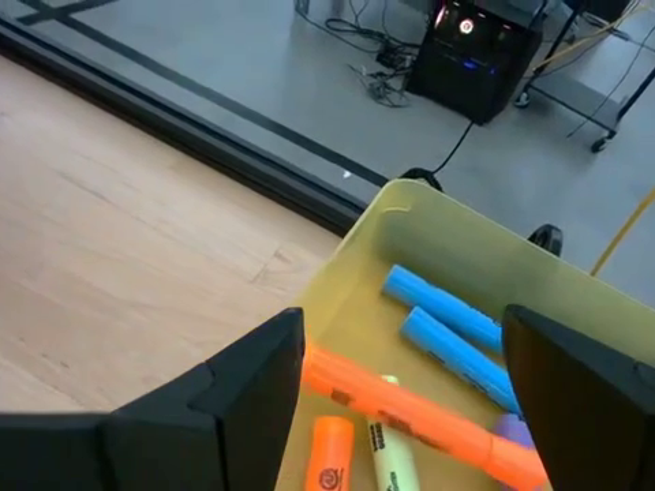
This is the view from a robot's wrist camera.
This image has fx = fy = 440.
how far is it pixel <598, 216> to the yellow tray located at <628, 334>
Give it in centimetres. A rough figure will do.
197 cm.
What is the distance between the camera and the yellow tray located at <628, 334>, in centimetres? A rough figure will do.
23 cm.
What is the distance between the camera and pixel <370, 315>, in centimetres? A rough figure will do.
25 cm.
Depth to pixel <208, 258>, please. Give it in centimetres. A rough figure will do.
25 cm.
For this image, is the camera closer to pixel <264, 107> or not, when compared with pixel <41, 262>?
Nope.
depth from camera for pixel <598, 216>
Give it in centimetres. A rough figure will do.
188 cm.
